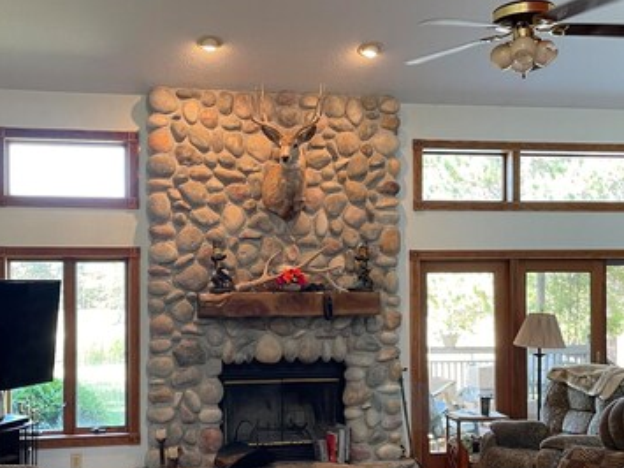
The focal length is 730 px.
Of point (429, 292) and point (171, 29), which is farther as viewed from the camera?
point (429, 292)

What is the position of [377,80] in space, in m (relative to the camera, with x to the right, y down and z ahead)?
(0.52, -1.25, 6.20)

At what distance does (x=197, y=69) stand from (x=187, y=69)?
0.27ft

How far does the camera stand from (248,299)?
5709mm

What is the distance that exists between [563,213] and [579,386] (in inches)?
78.8

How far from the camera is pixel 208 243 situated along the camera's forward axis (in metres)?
5.91

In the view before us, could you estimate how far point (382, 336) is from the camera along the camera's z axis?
6.24 m

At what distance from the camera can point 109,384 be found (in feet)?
19.1

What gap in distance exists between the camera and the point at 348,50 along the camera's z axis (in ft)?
18.9

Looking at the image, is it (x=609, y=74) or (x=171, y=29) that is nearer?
(x=171, y=29)

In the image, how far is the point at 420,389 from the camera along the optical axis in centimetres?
639

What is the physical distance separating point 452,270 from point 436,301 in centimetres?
32

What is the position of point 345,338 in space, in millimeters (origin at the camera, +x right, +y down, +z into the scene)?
(277, 886, 6157)

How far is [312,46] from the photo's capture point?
5643 millimetres

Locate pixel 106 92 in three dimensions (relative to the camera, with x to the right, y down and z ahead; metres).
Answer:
(-1.68, -1.15, 5.94)

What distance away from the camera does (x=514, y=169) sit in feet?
22.3

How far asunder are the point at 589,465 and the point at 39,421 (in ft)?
13.3

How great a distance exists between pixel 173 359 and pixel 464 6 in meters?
3.38

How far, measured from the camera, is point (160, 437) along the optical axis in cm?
563

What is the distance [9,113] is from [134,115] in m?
0.99
